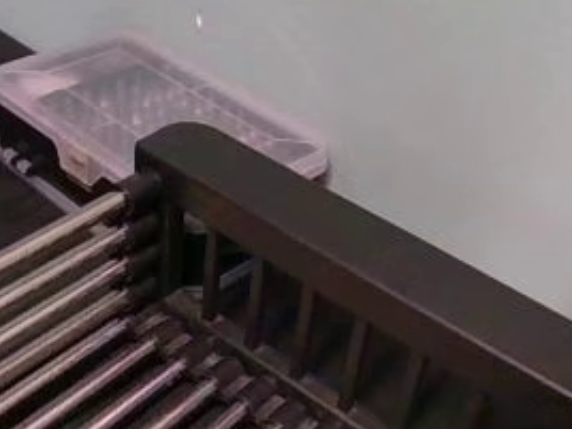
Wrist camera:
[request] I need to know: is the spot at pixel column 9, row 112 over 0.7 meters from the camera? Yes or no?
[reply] No.
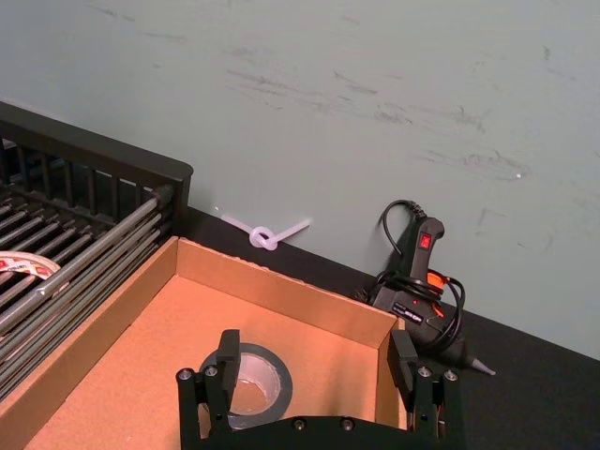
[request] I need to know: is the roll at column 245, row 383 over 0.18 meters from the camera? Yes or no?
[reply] Yes.
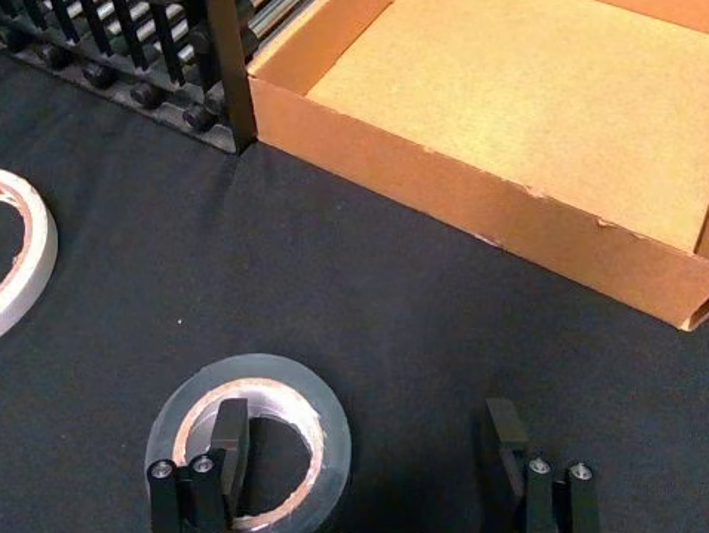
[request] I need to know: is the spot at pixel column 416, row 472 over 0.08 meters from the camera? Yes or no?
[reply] Yes.
